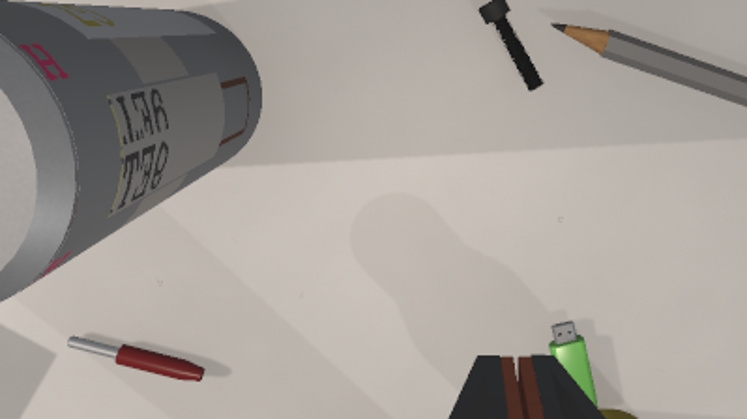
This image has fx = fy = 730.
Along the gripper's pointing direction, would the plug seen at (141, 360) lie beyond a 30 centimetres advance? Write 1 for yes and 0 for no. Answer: 0
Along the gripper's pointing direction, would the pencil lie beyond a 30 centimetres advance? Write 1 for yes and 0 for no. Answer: 0
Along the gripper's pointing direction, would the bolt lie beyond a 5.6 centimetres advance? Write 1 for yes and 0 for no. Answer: 1
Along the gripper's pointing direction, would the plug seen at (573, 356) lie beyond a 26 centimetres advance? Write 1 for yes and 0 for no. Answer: 0
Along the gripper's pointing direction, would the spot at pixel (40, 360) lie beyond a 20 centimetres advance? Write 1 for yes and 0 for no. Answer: 0
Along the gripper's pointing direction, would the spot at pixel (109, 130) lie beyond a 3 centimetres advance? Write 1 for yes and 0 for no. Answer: 0
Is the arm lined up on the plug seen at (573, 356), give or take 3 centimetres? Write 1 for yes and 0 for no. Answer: 0
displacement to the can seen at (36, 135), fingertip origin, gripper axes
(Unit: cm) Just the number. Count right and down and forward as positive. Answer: [-7.6, -4.6, -0.1]
